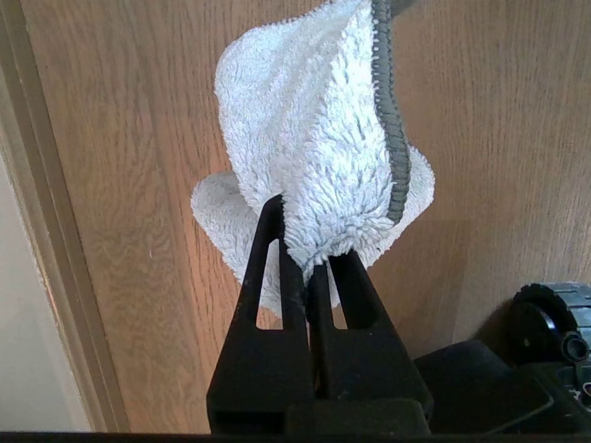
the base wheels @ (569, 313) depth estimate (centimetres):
45.8
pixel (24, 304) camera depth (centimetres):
41.1
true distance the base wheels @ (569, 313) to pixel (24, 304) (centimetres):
59.7
